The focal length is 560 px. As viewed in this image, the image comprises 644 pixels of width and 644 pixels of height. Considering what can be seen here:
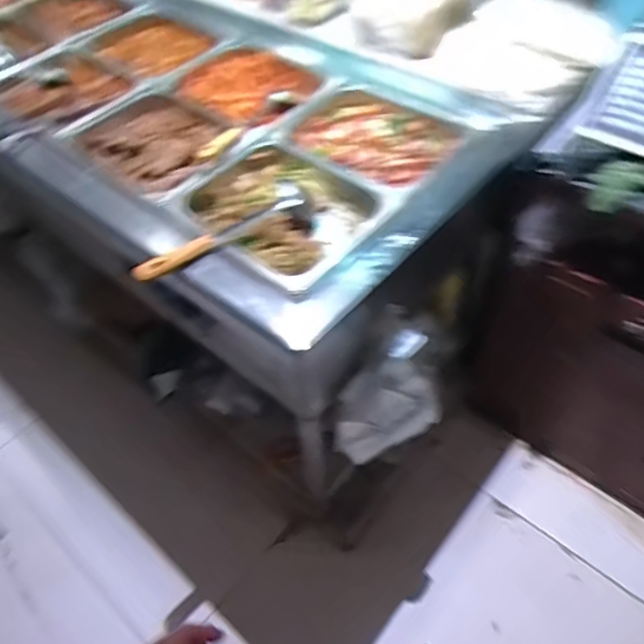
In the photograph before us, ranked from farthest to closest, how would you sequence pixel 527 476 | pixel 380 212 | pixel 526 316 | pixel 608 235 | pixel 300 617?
pixel 527 476 → pixel 300 617 → pixel 526 316 → pixel 608 235 → pixel 380 212

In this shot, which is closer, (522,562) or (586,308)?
(586,308)

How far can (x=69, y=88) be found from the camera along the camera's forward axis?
3.916ft

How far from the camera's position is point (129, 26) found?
134.9 centimetres

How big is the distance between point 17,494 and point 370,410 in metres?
1.020

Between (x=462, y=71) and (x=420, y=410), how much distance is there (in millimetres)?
708

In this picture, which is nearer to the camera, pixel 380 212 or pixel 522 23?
pixel 380 212

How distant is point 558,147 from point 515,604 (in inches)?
39.10

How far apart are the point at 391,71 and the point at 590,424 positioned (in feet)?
2.946

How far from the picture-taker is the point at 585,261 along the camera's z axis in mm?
1067

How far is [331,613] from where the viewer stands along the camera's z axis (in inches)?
50.09

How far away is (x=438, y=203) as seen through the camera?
91.3 centimetres

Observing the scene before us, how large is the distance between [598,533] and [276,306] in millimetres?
1049

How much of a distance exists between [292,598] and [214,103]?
1.095m

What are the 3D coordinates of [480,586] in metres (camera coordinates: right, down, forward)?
(0.368, 0.613, 1.298)

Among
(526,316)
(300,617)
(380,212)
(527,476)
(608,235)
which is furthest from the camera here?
(527,476)

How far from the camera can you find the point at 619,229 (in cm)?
101.9

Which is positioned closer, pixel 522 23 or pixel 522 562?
pixel 522 23

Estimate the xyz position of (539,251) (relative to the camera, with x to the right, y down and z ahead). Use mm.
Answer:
(418, -136, 1076)

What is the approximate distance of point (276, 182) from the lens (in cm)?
100.2

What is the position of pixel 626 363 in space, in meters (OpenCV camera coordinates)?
(0.619, 0.084, 1.138)

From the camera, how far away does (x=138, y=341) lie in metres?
1.507

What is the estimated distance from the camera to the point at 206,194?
37.42 inches
